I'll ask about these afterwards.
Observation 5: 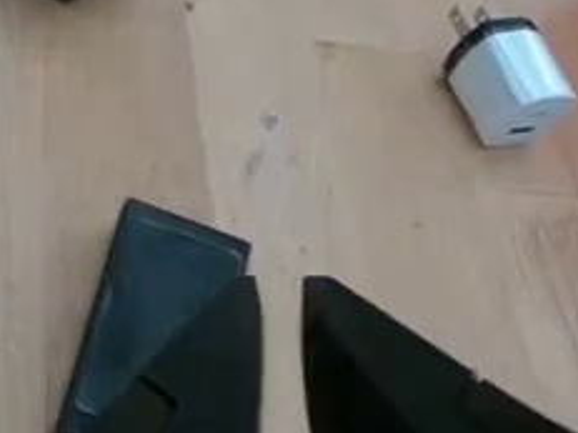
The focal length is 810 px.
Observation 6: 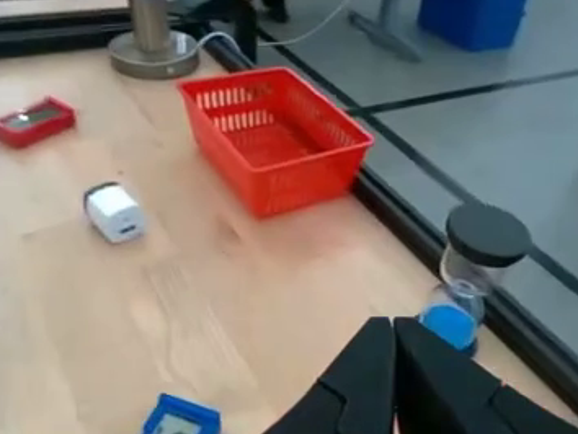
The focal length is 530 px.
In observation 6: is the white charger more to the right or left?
left
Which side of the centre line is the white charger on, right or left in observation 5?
right
